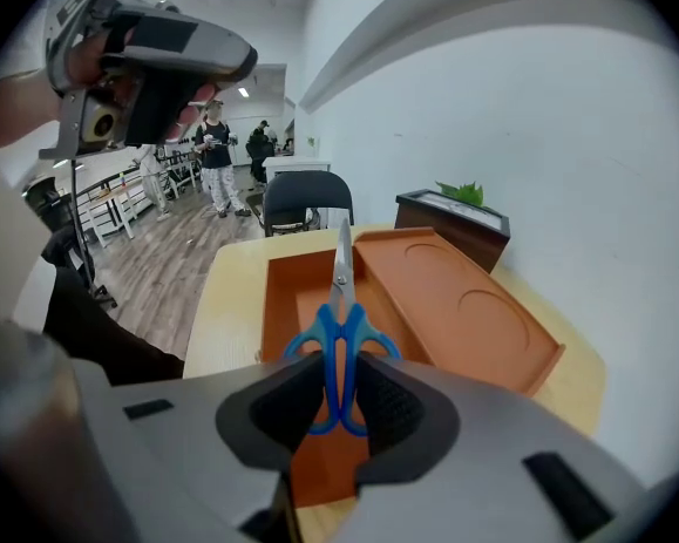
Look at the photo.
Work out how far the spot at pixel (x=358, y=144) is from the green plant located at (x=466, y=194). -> 85.0 cm
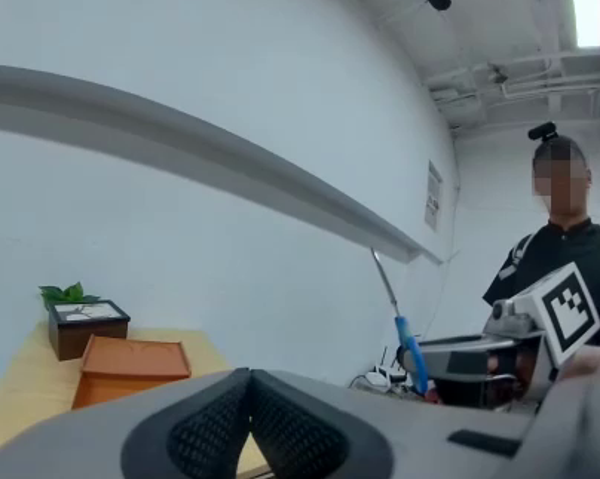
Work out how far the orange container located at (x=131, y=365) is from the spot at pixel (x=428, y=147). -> 256.6 cm
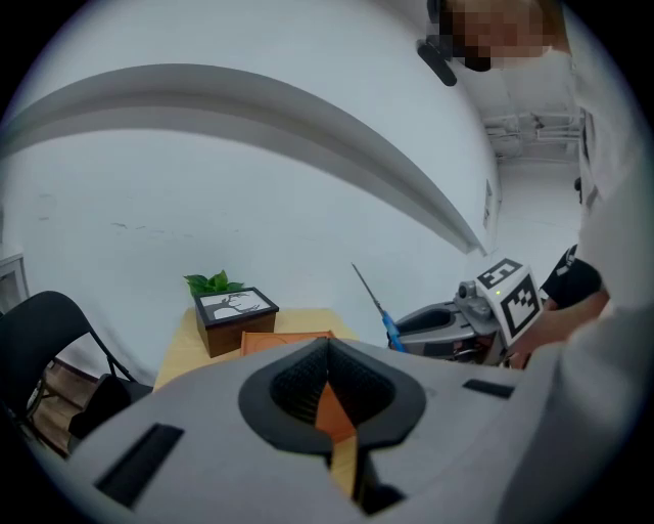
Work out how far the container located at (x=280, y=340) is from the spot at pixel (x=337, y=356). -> 32.6 cm
